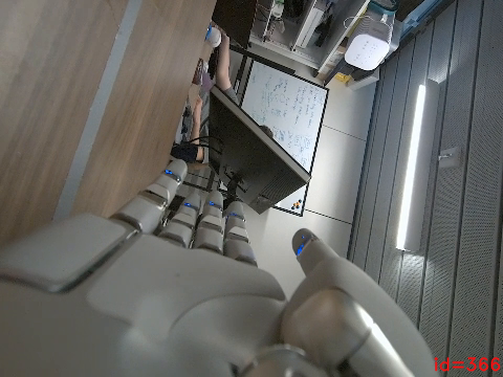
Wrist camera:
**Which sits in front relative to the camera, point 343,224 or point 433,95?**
point 433,95

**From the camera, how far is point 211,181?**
approx. 6.6 feet

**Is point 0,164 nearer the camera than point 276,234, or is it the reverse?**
point 0,164

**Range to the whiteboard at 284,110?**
approx. 7.2 feet

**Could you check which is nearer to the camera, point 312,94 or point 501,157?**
point 501,157

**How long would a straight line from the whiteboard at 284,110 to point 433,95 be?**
approx. 3.8 feet

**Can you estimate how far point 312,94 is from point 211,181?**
approx. 4.1 feet

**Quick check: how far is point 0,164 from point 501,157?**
approx. 6.3 feet

